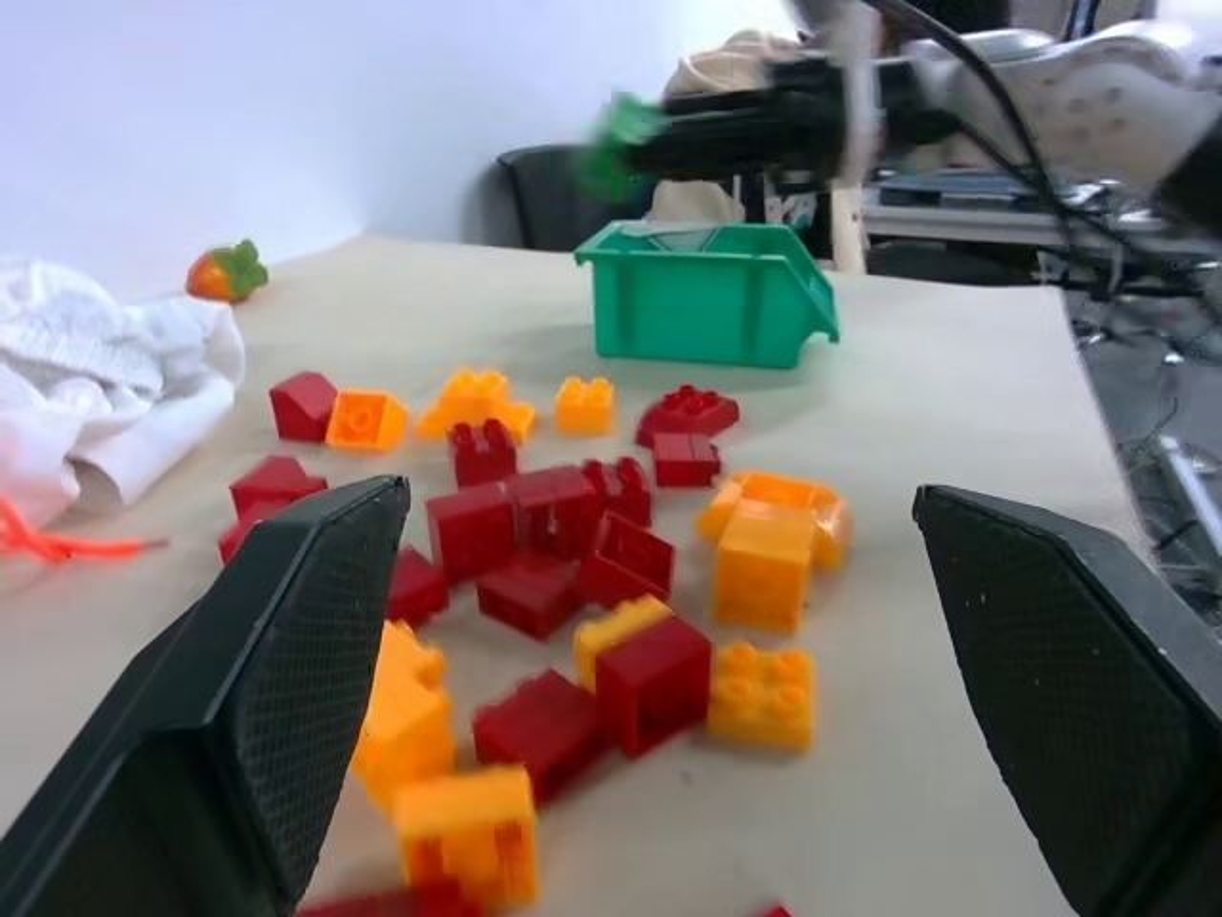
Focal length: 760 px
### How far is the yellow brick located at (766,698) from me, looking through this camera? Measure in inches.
I'd estimate 9.3 in.

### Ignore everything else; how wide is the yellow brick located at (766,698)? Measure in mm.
Around 33 mm across.

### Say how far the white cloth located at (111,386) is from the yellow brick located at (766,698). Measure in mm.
Just about 357 mm.

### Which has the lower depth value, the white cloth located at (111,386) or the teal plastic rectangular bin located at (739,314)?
The white cloth is nearer the lens.

